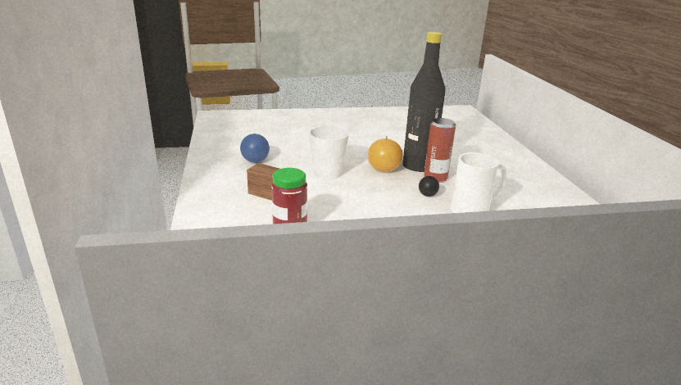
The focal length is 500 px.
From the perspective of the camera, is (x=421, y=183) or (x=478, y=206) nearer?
(x=478, y=206)

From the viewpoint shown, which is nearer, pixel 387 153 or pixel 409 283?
pixel 409 283

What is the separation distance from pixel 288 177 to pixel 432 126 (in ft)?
1.21

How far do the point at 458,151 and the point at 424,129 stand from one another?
20.1cm

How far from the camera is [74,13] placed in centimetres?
84.9

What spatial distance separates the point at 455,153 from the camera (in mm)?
1245

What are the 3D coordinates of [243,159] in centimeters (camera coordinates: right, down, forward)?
(-22.7, -7.8, 116.6)

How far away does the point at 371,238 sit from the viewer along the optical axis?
1.624 ft

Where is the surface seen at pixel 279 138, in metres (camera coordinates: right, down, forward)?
(-0.158, -0.142, 1.294)

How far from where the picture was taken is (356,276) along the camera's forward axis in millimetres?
514

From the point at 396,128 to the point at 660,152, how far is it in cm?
65.7

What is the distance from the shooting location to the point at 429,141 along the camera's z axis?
1.06 meters

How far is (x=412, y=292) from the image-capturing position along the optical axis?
21.15 inches

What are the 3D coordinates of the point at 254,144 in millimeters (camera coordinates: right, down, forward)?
(-192, -107, 1109)

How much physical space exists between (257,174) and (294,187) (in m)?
0.18

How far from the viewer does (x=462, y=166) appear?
0.93 m

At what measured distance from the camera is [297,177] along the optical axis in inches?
32.86

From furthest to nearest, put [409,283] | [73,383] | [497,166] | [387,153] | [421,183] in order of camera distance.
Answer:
[387,153] > [421,183] > [497,166] > [73,383] > [409,283]

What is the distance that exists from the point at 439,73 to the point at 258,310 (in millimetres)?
727

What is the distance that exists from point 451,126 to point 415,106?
0.10 metres

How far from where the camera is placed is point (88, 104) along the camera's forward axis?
2.959 feet

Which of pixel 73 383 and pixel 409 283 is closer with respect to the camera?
pixel 409 283

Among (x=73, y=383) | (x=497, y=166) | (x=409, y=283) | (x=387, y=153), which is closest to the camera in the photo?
(x=409, y=283)
